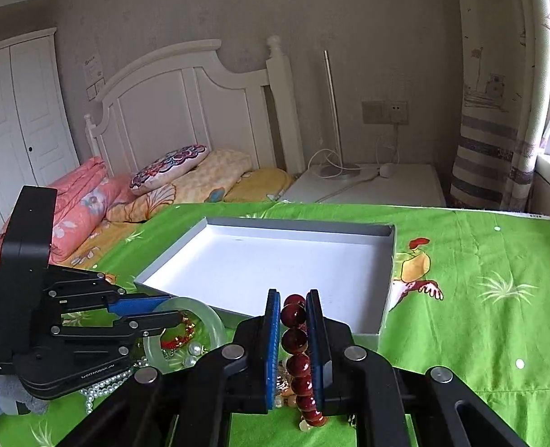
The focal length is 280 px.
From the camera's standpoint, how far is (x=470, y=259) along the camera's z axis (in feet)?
0.898

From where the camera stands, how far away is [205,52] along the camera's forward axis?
41.02 inches

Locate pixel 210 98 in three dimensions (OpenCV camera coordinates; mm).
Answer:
(-294, -563, 1152)

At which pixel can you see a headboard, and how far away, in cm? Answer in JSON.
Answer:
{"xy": [180, 108], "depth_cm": 123.8}

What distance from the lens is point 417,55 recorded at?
0.771 m

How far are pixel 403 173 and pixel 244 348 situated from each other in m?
0.971

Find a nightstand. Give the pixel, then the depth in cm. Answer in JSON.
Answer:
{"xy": [370, 187], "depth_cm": 84.2}

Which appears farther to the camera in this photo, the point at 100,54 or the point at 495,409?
the point at 100,54

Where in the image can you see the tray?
[386,294]

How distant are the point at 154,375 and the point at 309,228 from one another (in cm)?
32.4

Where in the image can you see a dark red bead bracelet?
[296, 341]

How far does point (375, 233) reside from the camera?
1.096 ft

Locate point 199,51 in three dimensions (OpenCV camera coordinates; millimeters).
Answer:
(-349, -772, 1049)

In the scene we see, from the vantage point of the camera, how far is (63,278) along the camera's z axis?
0.184 meters

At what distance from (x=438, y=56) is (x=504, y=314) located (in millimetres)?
946

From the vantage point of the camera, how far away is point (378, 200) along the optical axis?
0.760 meters

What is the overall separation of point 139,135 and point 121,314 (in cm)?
152.0

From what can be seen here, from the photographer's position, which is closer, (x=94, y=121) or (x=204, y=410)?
(x=204, y=410)

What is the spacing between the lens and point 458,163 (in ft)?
2.159

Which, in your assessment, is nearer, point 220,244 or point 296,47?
point 220,244

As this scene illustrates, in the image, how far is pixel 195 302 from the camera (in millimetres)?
218

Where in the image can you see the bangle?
(214, 325)
